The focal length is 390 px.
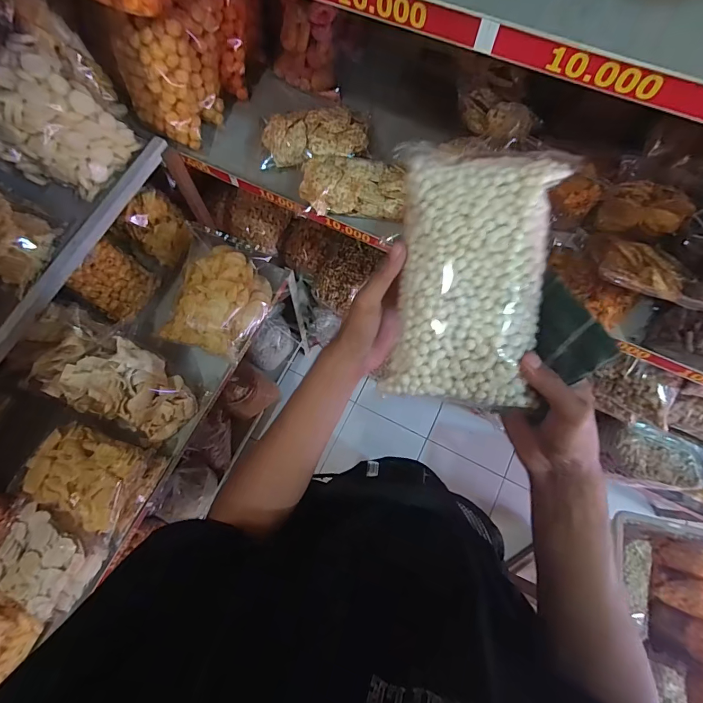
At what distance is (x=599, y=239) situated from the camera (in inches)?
25.18

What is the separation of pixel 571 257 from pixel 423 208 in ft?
1.432

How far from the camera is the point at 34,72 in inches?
22.35

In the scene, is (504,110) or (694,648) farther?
(694,648)

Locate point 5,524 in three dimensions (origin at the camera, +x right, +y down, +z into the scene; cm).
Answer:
(-67.7, 33.8, 73.9)

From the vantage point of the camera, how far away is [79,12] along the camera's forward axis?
2.175 ft

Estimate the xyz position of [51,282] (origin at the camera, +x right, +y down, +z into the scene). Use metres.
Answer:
(-0.490, -0.112, 0.620)

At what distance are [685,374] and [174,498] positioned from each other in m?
1.135

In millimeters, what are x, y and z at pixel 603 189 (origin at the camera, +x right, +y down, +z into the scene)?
(348, -224, 555)

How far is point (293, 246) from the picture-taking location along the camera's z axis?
1.061 metres

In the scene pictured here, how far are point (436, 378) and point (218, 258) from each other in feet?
2.161

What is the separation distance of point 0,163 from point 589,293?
101.9cm

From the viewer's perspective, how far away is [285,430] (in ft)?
1.294

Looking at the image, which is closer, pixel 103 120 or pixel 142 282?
pixel 103 120

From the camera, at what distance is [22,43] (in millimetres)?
572

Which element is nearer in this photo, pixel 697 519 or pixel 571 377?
pixel 571 377

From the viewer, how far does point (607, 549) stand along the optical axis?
336 mm

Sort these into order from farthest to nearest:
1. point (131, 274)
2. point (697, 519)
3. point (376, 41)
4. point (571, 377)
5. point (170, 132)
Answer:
point (697, 519) → point (131, 274) → point (376, 41) → point (170, 132) → point (571, 377)

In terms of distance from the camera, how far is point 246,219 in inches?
39.26

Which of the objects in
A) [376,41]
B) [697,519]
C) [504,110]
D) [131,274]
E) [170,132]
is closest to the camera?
[504,110]

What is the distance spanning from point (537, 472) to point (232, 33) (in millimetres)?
845

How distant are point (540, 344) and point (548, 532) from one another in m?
0.171

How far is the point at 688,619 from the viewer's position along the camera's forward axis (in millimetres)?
780
